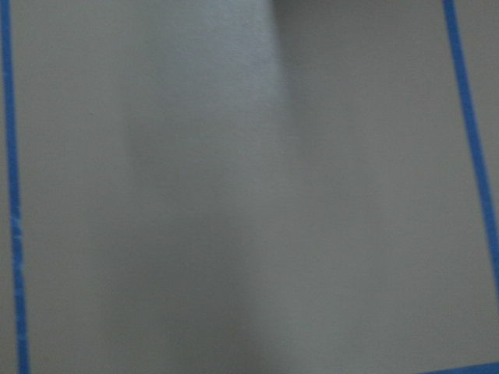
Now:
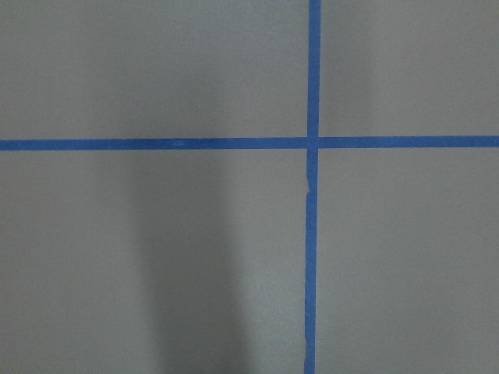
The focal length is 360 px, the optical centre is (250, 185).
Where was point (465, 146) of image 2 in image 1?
out of view
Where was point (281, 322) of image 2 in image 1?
out of view
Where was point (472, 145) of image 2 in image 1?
out of view
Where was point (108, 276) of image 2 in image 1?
out of view
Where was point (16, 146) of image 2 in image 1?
out of view
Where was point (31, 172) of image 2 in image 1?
out of view
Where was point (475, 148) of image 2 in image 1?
out of view
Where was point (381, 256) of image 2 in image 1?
out of view
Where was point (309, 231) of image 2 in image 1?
out of view
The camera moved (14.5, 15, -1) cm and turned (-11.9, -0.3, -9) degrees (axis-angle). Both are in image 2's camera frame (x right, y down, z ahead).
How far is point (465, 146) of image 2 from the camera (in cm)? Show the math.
Same point in image 1: out of view, so can't triangulate
Estimated depth ≈ 31.6 cm
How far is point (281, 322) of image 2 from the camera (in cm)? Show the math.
Same point in image 1: out of view, so can't triangulate
Estimated depth ≈ 34.1 cm
